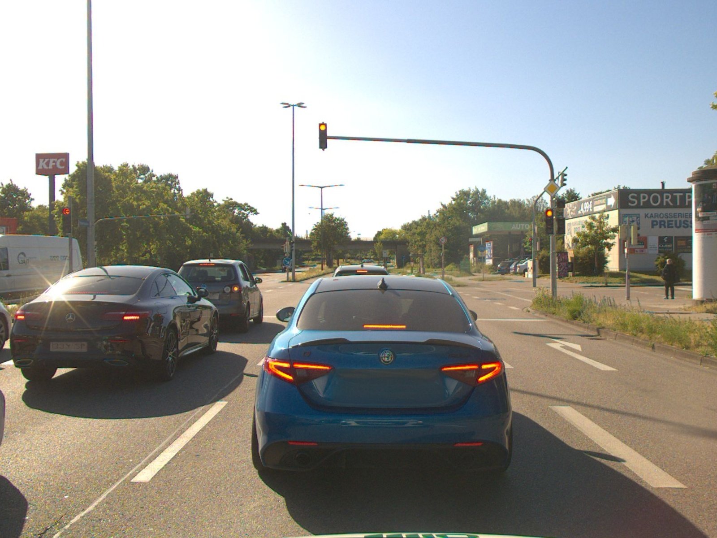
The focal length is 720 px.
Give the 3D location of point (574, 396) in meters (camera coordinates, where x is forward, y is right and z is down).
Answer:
(8.60, 2.59, 1.45)

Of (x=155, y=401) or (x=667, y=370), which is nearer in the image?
(x=155, y=401)

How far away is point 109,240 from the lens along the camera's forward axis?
70.9 metres

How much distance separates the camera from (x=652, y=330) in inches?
566

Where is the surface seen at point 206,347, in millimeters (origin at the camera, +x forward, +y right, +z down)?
(12162, -2534, 1246)

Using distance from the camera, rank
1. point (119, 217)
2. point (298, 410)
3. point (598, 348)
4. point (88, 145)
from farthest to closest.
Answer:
point (119, 217)
point (88, 145)
point (598, 348)
point (298, 410)

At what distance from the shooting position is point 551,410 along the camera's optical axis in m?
7.69

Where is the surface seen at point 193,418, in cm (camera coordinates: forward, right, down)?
(717, -162, 140)

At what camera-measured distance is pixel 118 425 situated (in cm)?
694

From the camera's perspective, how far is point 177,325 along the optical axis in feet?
32.0

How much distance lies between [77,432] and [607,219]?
5579 cm

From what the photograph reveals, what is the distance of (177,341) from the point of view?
973 centimetres

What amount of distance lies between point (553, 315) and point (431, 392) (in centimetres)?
1765

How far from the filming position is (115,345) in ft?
28.1

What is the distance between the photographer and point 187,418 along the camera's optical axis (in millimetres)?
7179

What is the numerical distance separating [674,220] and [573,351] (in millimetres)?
46559

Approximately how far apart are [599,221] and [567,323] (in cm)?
3534

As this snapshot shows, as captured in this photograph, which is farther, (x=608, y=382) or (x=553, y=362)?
(x=553, y=362)

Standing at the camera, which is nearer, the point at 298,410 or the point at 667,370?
the point at 298,410

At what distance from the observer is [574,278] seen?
53134 millimetres

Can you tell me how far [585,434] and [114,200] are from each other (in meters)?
71.1

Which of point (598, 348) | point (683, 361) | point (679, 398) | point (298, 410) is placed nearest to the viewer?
point (298, 410)

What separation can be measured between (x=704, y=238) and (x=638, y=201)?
3417 centimetres
